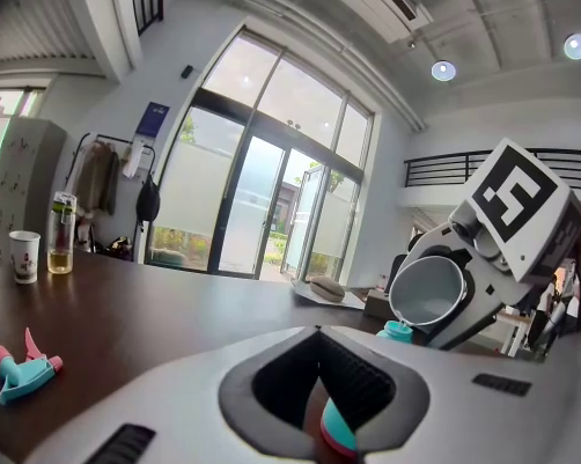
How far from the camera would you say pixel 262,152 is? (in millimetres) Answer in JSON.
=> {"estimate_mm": 2652}
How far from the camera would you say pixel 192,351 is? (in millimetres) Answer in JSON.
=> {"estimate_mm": 218}
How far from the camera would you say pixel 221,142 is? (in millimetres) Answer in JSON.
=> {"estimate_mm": 2396}
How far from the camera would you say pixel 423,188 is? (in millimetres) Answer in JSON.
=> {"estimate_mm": 3201}
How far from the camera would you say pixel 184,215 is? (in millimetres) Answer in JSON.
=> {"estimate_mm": 2309}
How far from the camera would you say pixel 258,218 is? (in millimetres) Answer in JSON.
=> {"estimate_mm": 2744}
